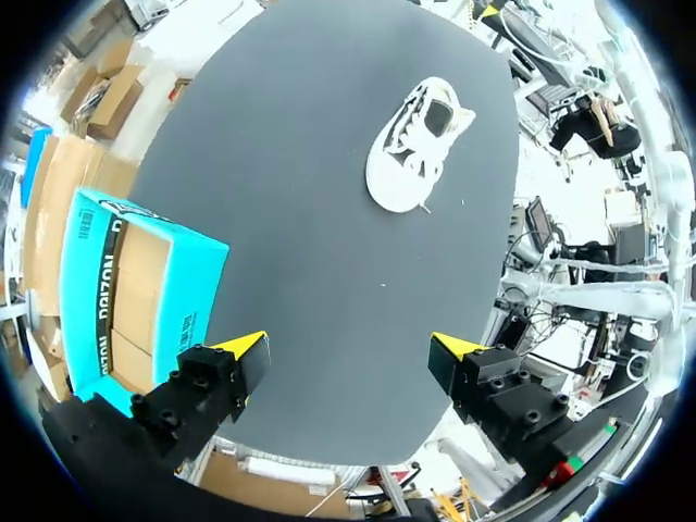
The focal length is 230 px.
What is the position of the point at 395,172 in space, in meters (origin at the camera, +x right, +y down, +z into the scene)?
(0.058, -0.107, 0.278)

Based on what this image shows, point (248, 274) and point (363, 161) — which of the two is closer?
point (248, 274)

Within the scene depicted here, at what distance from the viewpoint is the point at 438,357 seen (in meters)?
0.095

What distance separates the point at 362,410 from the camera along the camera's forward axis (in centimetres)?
32.5

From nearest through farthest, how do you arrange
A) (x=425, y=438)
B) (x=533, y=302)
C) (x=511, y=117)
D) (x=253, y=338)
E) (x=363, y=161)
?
(x=253, y=338)
(x=363, y=161)
(x=425, y=438)
(x=511, y=117)
(x=533, y=302)

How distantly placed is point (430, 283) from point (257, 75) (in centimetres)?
46.4

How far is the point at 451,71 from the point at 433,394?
26.56 inches

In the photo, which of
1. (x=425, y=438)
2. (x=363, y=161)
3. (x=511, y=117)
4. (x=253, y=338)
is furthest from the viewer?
(x=511, y=117)

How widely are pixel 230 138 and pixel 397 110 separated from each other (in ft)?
0.907

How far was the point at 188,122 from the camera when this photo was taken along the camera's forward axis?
10.61 inches

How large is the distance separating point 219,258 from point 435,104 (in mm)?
359

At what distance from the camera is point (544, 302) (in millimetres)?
854

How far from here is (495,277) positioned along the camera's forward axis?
36.7 centimetres

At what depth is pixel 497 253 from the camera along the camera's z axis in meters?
0.367

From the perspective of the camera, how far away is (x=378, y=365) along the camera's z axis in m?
0.328

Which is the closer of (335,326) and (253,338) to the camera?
(253,338)

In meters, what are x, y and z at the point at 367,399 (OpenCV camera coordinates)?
(0.028, 0.238, 0.326)

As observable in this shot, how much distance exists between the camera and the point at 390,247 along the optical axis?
0.328 m

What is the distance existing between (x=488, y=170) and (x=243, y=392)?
18.82 inches

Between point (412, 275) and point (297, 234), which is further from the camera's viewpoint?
point (412, 275)

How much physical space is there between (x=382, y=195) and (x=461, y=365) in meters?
0.260

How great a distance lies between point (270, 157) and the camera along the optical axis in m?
0.297

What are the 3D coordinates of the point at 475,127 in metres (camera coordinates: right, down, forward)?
(0.252, -0.257, 0.359)
